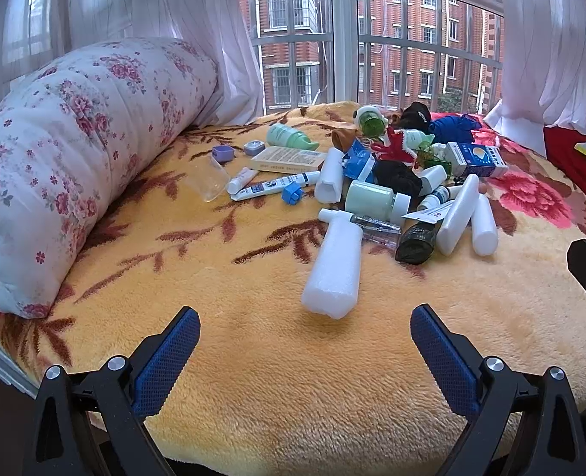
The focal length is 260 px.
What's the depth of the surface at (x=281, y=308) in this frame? 18.4 centimetres, roughly.
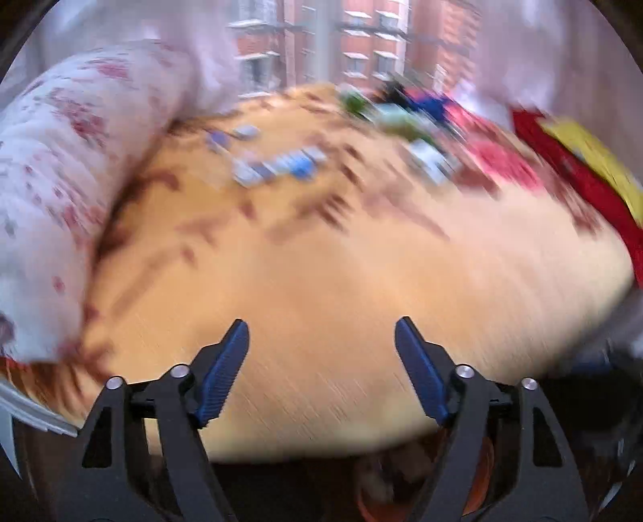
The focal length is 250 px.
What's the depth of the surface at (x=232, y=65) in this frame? 43.5 centimetres, roughly.
